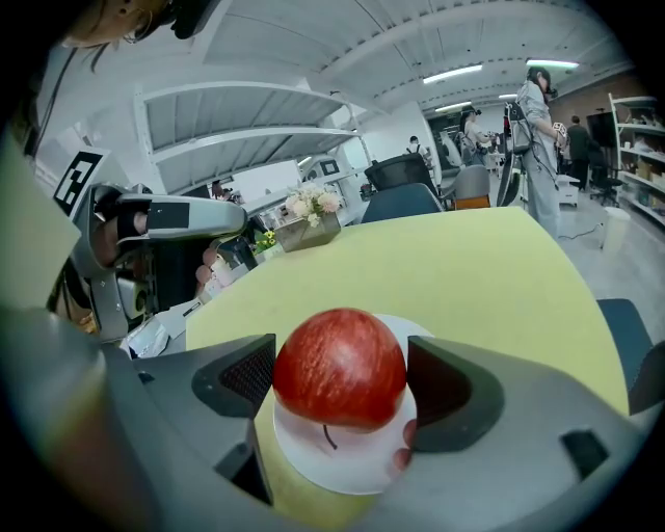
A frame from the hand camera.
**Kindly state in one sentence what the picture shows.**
The picture shows a robotic gripper with a red apple between its jaws above a white plate on a yellow-green table, in a workspace with people in the background.

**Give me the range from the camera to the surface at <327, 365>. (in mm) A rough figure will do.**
60mm

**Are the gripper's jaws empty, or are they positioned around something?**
The jaws are positioned around an item, with one on either side of it.

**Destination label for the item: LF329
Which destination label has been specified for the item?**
LF329

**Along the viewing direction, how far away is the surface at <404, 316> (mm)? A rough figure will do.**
163mm

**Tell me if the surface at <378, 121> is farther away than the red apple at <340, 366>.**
yes

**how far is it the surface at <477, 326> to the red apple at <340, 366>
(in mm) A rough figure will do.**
147mm

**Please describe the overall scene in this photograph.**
A gripper holds a red apple over a white plate on a yellow-green table. Beyond the table are chairs, a flower arrangement and another piece of robotic equipment. Several people are standing in the background of a bright, white-ceilinged workspace with shelves along the right side.

